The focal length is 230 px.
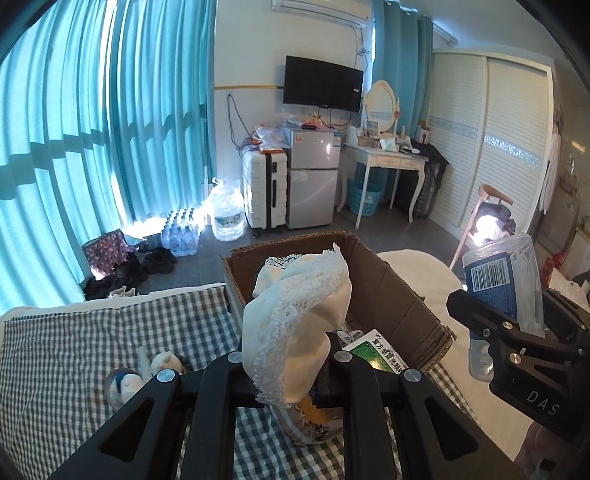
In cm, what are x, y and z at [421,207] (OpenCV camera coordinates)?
(135.1, -36.3, 219.7)

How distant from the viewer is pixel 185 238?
4.889 feet

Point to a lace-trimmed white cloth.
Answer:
(296, 320)

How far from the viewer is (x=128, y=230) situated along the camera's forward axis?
5.442 feet

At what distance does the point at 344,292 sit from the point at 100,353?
482mm

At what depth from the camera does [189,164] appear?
1.757 metres

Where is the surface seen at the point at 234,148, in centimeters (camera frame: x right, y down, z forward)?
(-49.5, -76.1, 176.6)

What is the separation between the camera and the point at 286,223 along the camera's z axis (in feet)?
6.180

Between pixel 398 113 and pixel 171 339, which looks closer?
pixel 171 339

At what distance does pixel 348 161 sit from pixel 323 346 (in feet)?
7.242

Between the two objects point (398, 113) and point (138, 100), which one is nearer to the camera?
point (138, 100)

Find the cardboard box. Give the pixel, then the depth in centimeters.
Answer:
(390, 294), 34.3 centimeters

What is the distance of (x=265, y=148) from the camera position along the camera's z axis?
1.512 meters

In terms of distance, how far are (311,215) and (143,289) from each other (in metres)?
1.366

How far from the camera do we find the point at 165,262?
1.371 meters

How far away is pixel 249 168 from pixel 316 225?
0.753m

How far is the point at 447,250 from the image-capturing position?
1.816m

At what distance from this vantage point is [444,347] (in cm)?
22.2

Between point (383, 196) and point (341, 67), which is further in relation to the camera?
point (383, 196)
